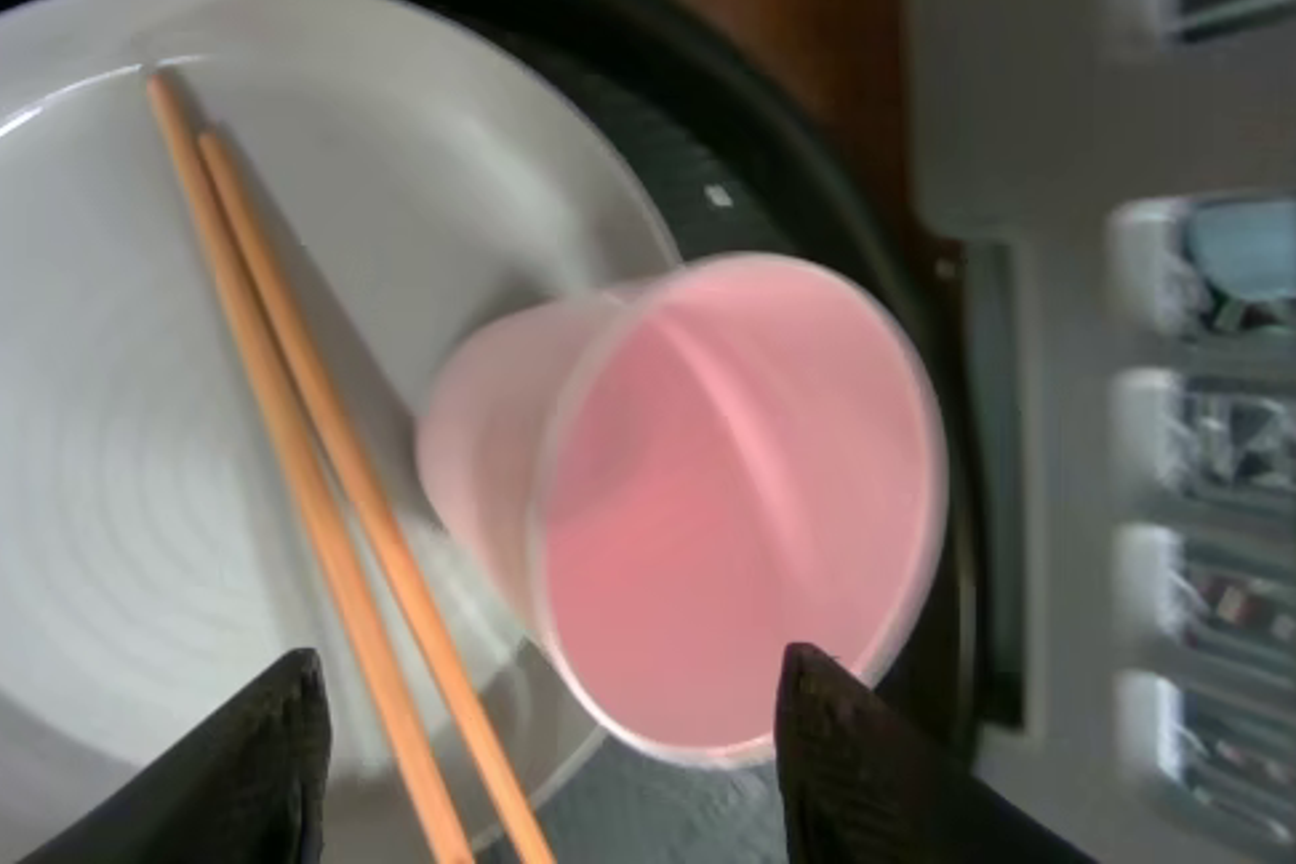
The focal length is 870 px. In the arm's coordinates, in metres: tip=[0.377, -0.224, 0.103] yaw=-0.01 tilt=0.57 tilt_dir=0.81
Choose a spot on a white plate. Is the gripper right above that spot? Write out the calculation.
White plate: at (9, 569)
Where the gripper would land: (365, 523)
Offset right in the image ≈ -0.069 m
Offset up in the image ≈ -0.008 m
Image right, in the arm's axes = (cos(yaw), sin(yaw)) = (cos(-0.01), sin(-0.01)) = (1.000, -0.010)
Image up, in the arm's axes = (-sin(yaw), cos(yaw)) = (0.010, 1.000)
Move = offset right × image right + offset up × image up = -0.069 × (1.000, -0.010) + (-0.008) × (0.010, 1.000) = (-0.069, -0.007) m
Goal = tip + move = (0.377, -0.224) + (-0.069, -0.007) = (0.308, -0.231) m
Length of the move = √((-0.069)² + (-0.007)²) = 0.069 m
Lined up (within 0.02 m)? 0.069 ≥ 0.02, so no
